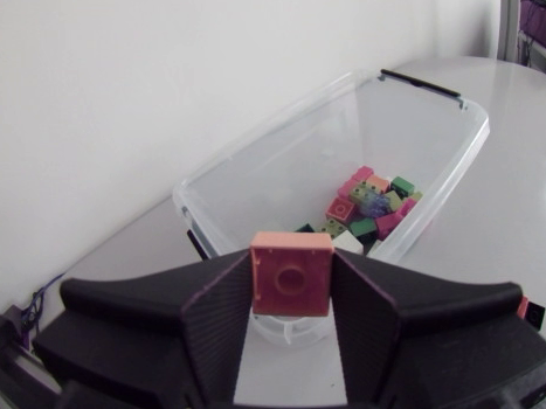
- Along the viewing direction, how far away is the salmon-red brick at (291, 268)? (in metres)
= 0.096
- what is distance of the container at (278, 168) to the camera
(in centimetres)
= 30.0
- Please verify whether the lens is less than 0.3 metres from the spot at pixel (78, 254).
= No
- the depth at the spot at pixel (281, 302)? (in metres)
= 0.100
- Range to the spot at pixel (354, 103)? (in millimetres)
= 324
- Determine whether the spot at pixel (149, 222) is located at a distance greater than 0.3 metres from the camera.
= Yes
